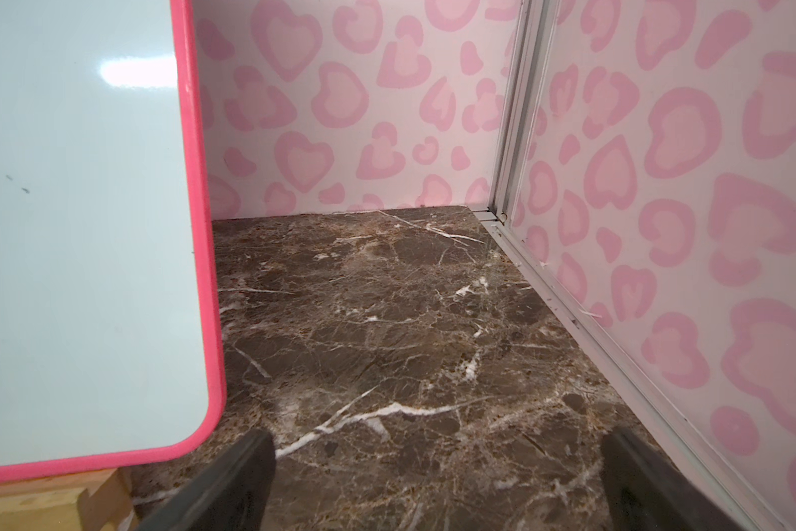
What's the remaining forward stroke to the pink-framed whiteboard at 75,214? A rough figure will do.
6 cm

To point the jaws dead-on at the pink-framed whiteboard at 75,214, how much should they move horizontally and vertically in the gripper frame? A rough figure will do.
left 14 cm / up 4 cm

